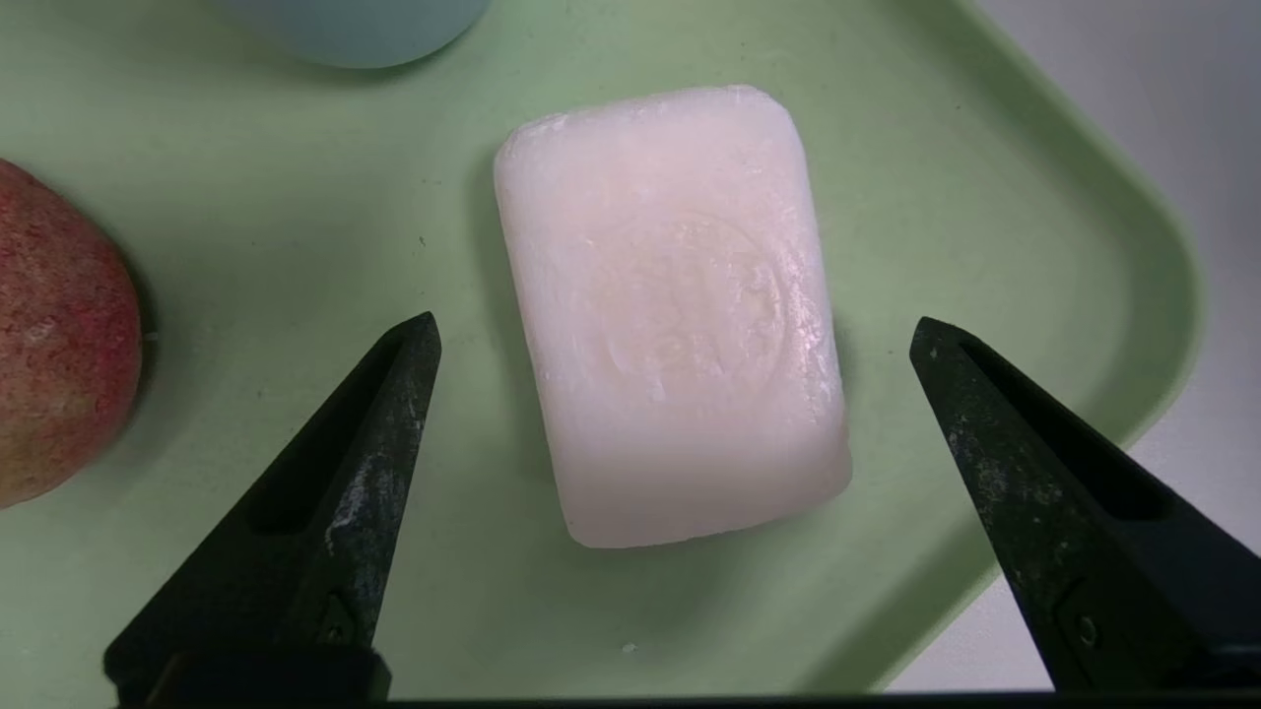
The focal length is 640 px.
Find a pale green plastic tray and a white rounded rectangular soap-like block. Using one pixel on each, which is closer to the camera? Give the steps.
Pale green plastic tray: at (1035, 186), depth ≈ 14.5 cm
White rounded rectangular soap-like block: at (676, 309), depth ≈ 12.0 cm
Comparison: 12.0 < 14.5
Closer: white rounded rectangular soap-like block
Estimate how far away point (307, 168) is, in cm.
14.5
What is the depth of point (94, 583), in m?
0.152
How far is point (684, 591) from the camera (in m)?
0.152
